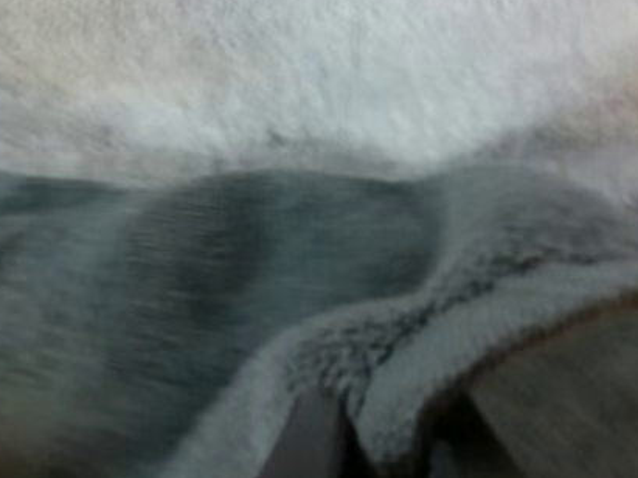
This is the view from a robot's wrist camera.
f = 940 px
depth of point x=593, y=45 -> 262 mm
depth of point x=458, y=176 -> 281 mm
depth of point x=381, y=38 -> 296 mm
